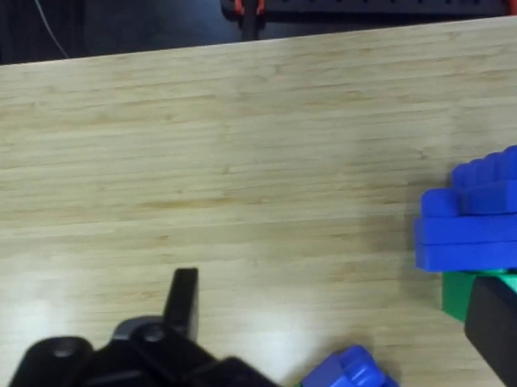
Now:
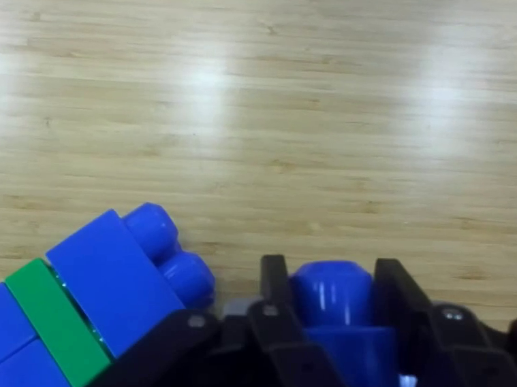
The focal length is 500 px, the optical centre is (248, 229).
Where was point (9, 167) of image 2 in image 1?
[241, 300]
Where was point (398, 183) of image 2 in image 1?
out of view
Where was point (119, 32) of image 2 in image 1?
[298, 174]
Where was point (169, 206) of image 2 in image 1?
[361, 319]
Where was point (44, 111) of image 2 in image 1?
[256, 251]
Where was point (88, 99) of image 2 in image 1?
[286, 238]
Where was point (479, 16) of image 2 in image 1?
out of view
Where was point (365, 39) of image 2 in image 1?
hidden
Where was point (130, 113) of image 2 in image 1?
[320, 246]
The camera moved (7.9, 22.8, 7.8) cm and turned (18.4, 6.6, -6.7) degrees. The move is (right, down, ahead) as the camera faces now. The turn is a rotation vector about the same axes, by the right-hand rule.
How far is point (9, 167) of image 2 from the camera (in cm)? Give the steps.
In image 1: (241, 300)
Lens distortion: small
With the camera's turn undone = (241, 300) rotated by (-18.4, -6.6, 6.7) degrees = (159, 474)
Shift in y = 474 − 167 = 307 px
Pixels from centre = 474 − 229 = 245 px
Depth = (focal length × move down − pixels from centre × move ahead) / shift = (500 × 22.8 − 245 × 7.8) / 307 = (11400 − 1911) / 307 = 9489 / 307 = 30.9 cm
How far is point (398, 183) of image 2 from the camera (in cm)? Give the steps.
In image 1: out of view, so can't triangulate
Estimated depth ≈ 31.5 cm
